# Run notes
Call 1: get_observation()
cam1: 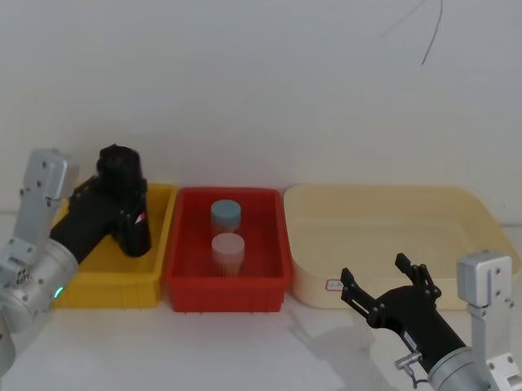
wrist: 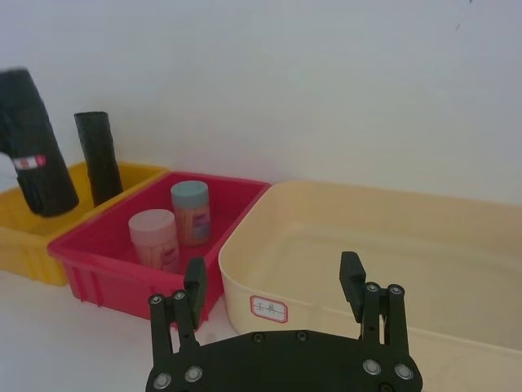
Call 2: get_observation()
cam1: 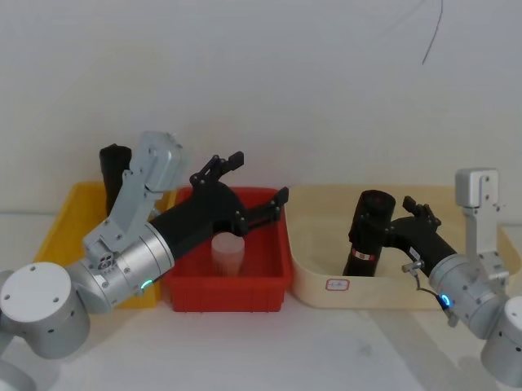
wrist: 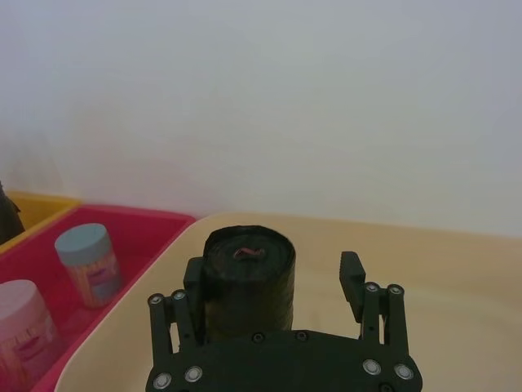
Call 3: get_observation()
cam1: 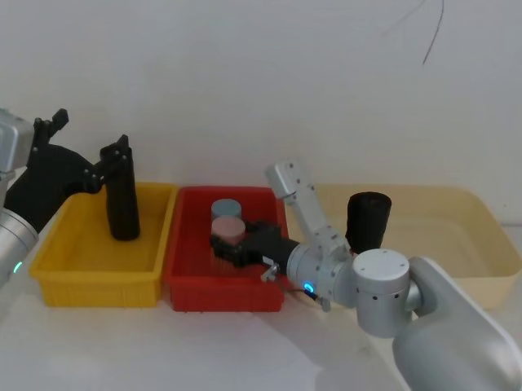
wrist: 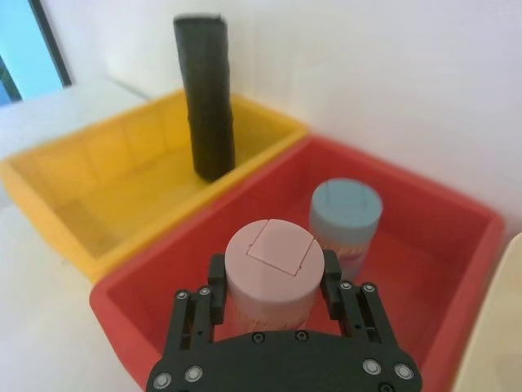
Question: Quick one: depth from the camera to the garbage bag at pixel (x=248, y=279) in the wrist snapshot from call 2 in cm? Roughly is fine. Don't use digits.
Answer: fourteen centimetres

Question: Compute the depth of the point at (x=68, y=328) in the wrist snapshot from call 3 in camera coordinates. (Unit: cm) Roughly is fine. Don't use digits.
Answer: twenty-four centimetres

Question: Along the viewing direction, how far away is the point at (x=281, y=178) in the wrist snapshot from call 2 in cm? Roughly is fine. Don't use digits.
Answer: thirty-four centimetres

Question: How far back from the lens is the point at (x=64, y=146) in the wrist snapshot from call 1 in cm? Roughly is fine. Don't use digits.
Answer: sixty-one centimetres

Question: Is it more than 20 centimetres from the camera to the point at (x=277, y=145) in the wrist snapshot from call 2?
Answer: yes

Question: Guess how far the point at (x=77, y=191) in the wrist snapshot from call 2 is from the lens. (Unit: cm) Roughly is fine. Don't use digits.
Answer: forty-four centimetres

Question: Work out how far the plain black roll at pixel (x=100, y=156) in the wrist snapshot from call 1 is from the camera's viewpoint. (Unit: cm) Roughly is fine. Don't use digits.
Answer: forty-seven centimetres

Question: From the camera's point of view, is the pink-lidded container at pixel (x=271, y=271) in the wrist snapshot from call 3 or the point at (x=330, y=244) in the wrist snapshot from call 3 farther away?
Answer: the point at (x=330, y=244) in the wrist snapshot from call 3

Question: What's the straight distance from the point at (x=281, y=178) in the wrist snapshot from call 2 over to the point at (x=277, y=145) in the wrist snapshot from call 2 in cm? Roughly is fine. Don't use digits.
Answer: four centimetres

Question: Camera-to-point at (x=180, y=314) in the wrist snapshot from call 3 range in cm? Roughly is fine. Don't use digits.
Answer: fourteen centimetres

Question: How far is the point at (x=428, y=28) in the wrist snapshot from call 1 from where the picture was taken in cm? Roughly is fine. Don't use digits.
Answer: thirty-six centimetres

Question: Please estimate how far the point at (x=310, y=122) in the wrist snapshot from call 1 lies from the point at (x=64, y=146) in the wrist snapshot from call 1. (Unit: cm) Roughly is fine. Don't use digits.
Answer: forty-seven centimetres

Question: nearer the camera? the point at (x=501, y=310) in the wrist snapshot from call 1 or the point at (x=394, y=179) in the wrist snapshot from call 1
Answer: the point at (x=501, y=310) in the wrist snapshot from call 1

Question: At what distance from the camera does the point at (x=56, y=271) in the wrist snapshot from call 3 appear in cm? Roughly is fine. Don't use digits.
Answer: twenty-eight centimetres

